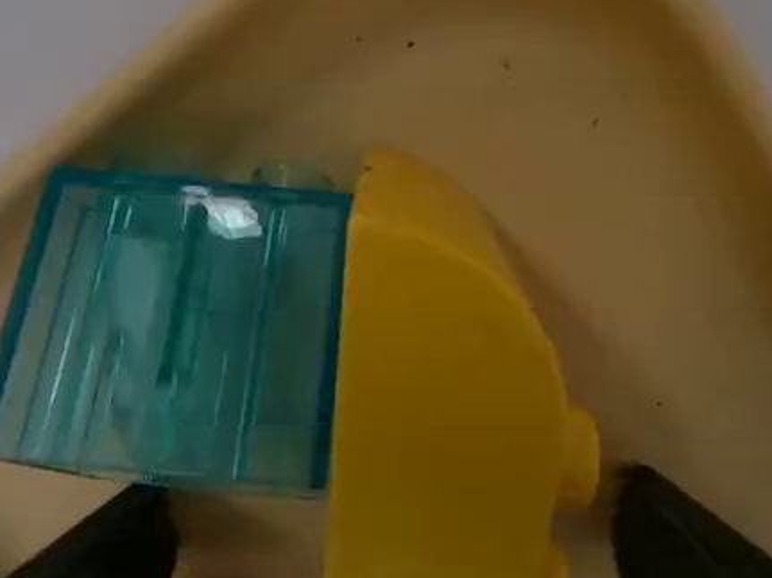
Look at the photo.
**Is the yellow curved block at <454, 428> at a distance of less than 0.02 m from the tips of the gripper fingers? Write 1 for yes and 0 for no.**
0

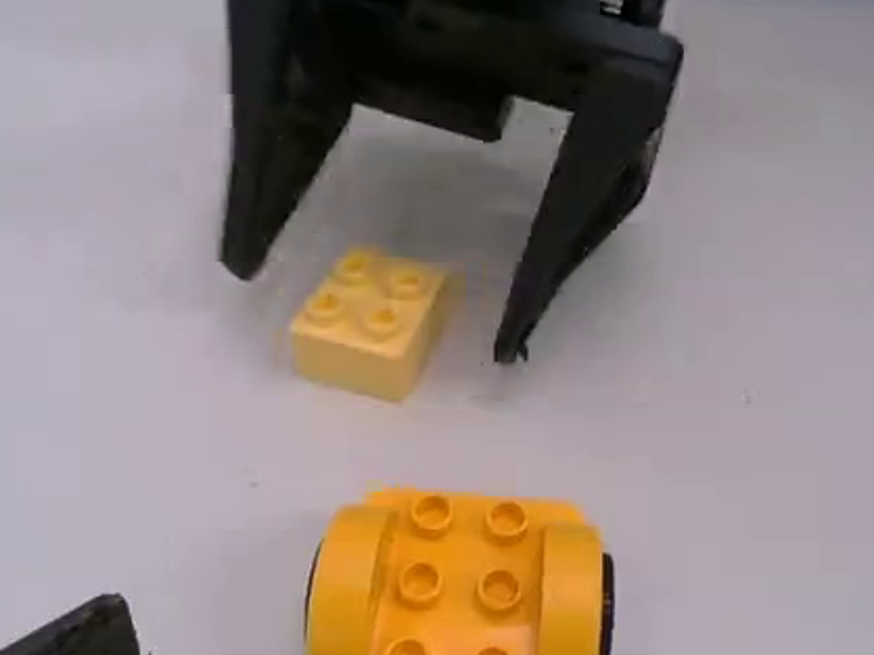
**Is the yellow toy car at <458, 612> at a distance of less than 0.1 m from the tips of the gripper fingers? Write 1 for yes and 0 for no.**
1

